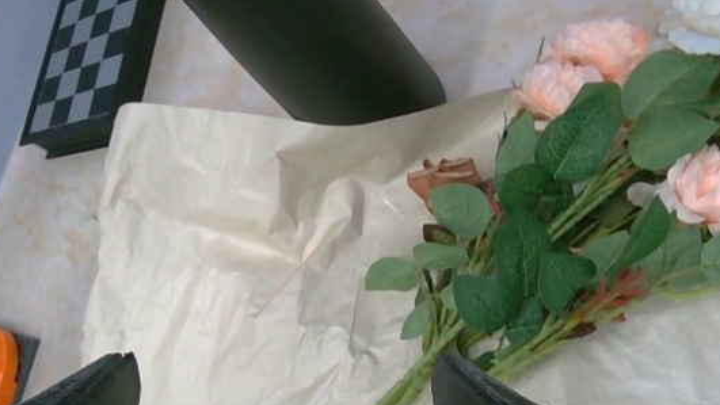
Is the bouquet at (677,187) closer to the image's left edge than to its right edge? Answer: No
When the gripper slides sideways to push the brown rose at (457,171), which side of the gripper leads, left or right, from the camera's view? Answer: Right
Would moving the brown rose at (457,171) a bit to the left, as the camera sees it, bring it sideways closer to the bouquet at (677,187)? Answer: No
